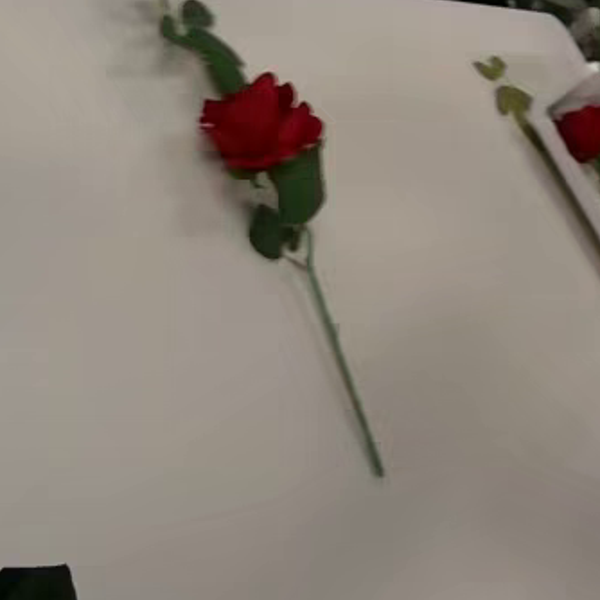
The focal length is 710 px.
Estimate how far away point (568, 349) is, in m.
0.802
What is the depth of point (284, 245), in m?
0.557
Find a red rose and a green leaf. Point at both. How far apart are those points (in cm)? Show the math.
Red rose: at (264, 123), depth ≈ 51.4 cm
Green leaf: at (300, 187), depth ≈ 53.5 cm
Gap in the image plane ≈ 5.2 cm
Depth gap = 53.5 - 51.4 = 2.1 cm
Total distance = √(gap in the image plane² + depth gap²) = √(5.2² + 2.1²) = 5.6 cm
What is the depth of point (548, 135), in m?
0.965
